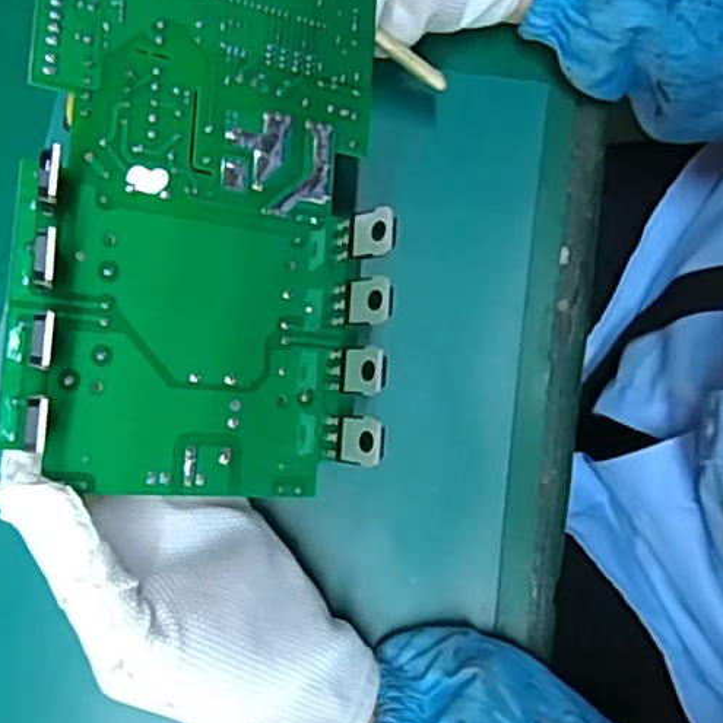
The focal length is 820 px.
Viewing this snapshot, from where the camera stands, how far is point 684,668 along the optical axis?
1.414ft

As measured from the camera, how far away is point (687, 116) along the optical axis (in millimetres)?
384

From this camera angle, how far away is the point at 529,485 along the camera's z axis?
35.0cm

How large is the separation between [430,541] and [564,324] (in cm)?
10.8

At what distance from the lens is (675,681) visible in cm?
42.6

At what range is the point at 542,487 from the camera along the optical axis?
351 millimetres

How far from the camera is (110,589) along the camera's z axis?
8.66 inches

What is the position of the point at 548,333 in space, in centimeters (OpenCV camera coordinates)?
(7.7, -1.2, 35.6)

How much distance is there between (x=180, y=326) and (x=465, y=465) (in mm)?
150

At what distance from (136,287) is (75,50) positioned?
0.07 meters

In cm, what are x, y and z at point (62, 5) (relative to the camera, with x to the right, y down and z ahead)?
(-8.9, -10.6, 23.2)

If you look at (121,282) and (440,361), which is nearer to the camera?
(121,282)

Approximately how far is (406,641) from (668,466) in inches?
6.15

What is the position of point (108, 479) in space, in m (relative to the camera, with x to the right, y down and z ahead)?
(-0.075, 0.035, 0.238)

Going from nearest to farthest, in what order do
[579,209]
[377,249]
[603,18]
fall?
[377,249]
[603,18]
[579,209]

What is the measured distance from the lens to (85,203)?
0.773 ft

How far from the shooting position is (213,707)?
239 mm

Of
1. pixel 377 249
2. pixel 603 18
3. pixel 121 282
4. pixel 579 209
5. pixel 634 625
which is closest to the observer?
pixel 121 282

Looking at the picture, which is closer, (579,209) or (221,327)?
(221,327)

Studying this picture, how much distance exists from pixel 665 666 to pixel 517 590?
12.7 cm

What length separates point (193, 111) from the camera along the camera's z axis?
0.25 m

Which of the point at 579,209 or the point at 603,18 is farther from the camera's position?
the point at 579,209

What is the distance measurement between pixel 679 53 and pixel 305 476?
0.754 feet
